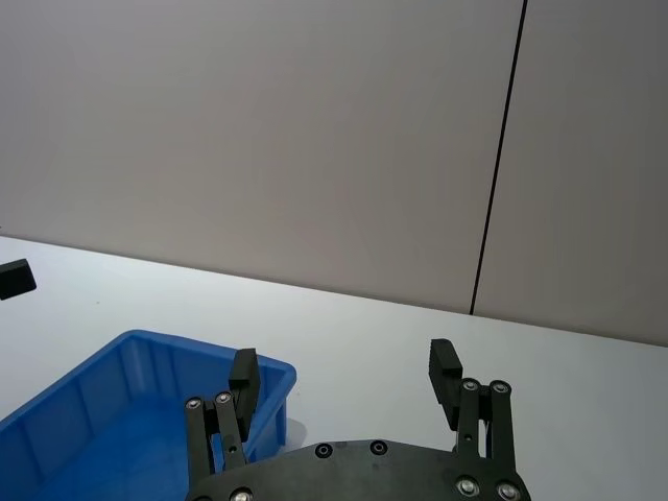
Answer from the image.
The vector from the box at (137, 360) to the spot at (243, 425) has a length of 306 millimetres.
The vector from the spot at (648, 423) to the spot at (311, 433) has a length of 324 millimetres.
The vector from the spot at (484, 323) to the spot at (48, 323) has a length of 571 millimetres.
